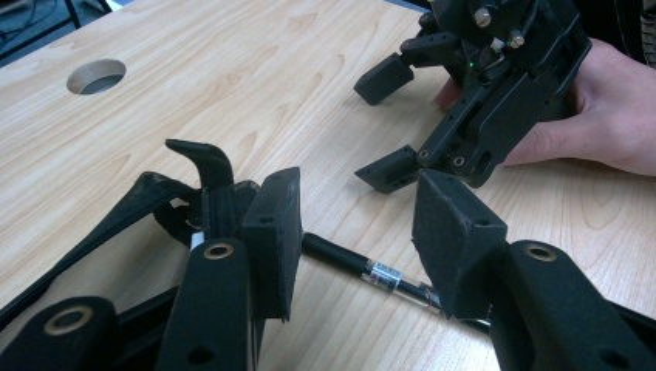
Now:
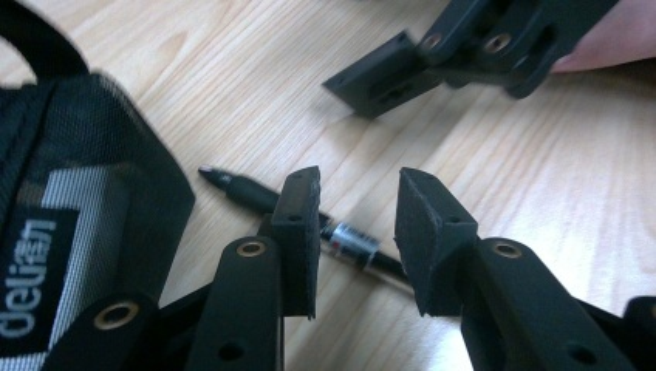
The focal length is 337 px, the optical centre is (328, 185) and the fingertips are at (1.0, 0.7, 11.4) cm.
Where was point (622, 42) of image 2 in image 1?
[537, 151]
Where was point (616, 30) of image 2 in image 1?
[533, 144]
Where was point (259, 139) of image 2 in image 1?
[315, 207]
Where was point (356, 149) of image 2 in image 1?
[381, 213]
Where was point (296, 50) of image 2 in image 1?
[333, 144]
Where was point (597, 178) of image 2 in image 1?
[543, 229]
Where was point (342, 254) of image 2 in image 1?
[378, 283]
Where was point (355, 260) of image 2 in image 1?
[386, 286]
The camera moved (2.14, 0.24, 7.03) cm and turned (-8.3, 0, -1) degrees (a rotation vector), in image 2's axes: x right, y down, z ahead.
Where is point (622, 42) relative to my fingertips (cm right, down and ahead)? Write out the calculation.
Same point in image 1: (537, 151)
Lens distortion: small
Without the rotation = (537, 151) rotated by (8.3, 0, 1) degrees = (543, 104)
Parallax in x = 543 - 622 = -79 px
Pixels from centre = 543 - 328 = 215 px
Depth = (focal length * move right - pixels from centre * move ahead) / parallax = (337 * 2.14 - 215 * 7.03) / (-79) = (721.18 - 1511.45) / (-79) = -790.27 / (-79) = 10.0 cm
Right of the camera = (x - centre x) * depth / focal length = (622 - 328) * 10.0 / 337 = 8.7 cm
Down from the camera = (y - centre y) * depth / focal length = (42 - 185) * 10.0 / 337 = -4.2 cm
From the fingertips = (right, down, depth) - fingertips = (8.7, -4.2, 10.0) - (1.0, 0.7, 11.4) = (7.7, -4.9, -1.4) cm
Between the fingers? no
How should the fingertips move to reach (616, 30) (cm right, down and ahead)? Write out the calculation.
Same point in image 1: (533, 144)
Lens distortion: small
Without the rotation = (533, 144) rotated by (8.3, 0, 1) degrees = (540, 97)
Parallax in x = 540 - 616 = -76 px
Pixels from centre = 540 - 328 = 212 px
Depth = (focal length * move right - pixels from centre * move ahead) / parallax = (337 * 2.14 - 212 * 7.03) / (-76) = (721.18 - 1490.36) / (-76) = -769.18 / (-76) = 10.1 cm
Right of the camera = (x - centre x) * depth / focal length = (616 - 328) * 10.1 / 337 = 8.6 cm
Down from the camera = (y - centre y) * depth / focal length = (30 - 185) * 10.1 / 337 = -4.6 cm
From the fingertips = (right, down, depth) - fingertips = (8.6, -4.6, 10.1) - (1.0, 0.7, 11.4) = (7.6, -5.3, -1.3) cm
Between the fingers? no
